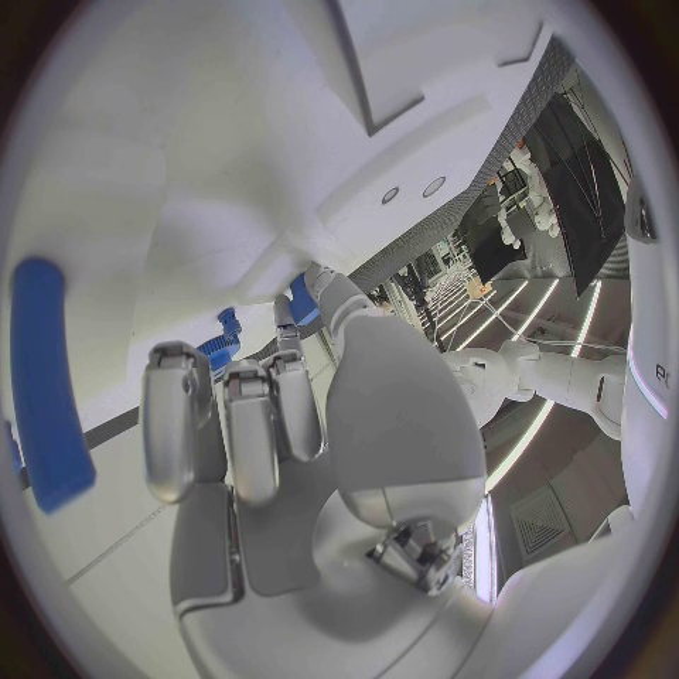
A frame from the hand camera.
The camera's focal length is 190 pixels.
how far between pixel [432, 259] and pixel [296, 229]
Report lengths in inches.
roughly 104 in
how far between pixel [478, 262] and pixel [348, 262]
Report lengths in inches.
roughly 127 in
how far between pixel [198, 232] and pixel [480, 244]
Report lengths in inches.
roughly 132 in
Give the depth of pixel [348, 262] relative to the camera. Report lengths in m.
roughly 0.19 m
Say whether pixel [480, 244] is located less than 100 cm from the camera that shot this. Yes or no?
no
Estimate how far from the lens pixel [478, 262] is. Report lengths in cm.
roughly 235 cm
